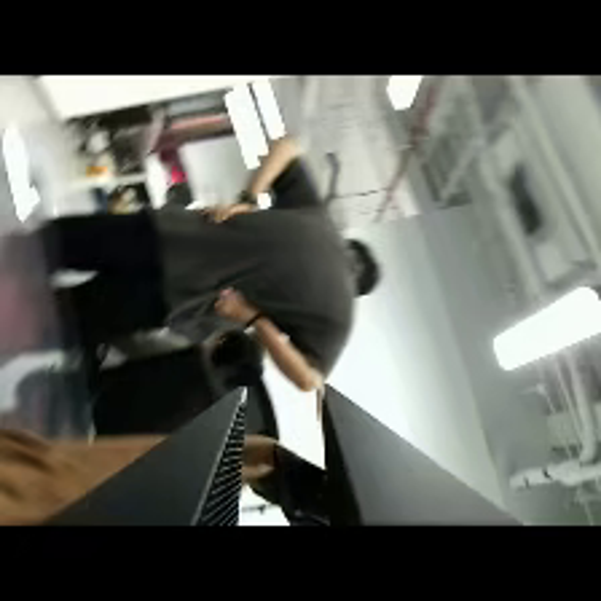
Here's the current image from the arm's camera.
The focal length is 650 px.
Question: Estimate how far from the lens the surface at (336, 331) is.
Answer: Roughly 1.93 meters

Question: Estimate the real-world distance between the surface at (336, 331) and the surface at (344, 285).
Answer: Roughly 0.14 meters

Question: Depth of the surface at (291, 347) from the viewer?
Answer: Roughly 1.89 meters

Question: Compute the depth of the surface at (154, 307) in camera coordinates.
Answer: Roughly 1.71 meters

Question: What's the distance from my viewpoint to the surface at (240, 261)?
Answer: Roughly 1.79 meters

Question: Give me the range from the camera to the surface at (301, 285).
Answer: Roughly 1.85 meters

